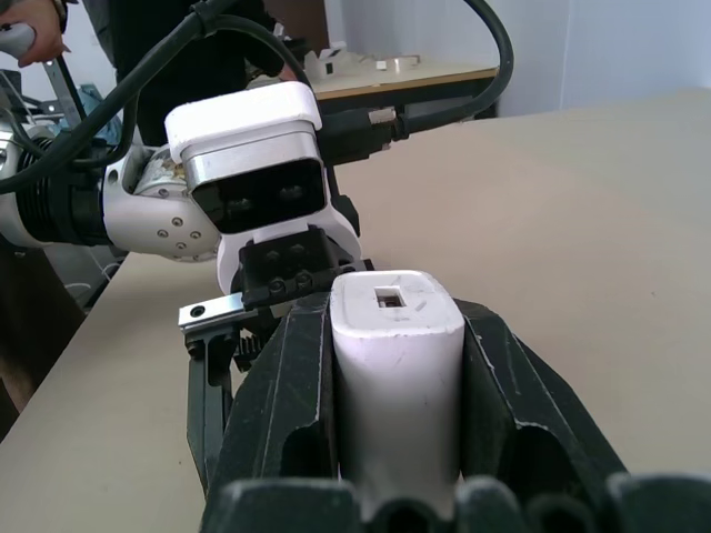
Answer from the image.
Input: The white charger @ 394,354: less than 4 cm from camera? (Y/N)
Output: N
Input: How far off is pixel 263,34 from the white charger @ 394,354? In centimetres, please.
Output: Around 16.9 cm.
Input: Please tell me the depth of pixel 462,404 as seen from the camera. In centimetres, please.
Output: It's about 7.4 cm away.
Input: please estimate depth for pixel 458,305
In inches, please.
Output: I'd estimate 3.3 in.
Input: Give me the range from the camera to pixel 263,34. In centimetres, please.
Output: The depth is 18.7 cm.
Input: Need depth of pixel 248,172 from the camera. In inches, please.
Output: The camera is 5.2 in from pixel 248,172.
